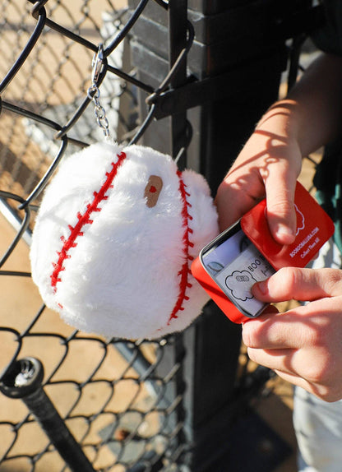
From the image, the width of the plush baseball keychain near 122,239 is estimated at 125 mm.
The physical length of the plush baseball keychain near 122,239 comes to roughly 194 mm.
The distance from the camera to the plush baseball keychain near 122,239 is 418 mm.
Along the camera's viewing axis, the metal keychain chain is 442 mm out.
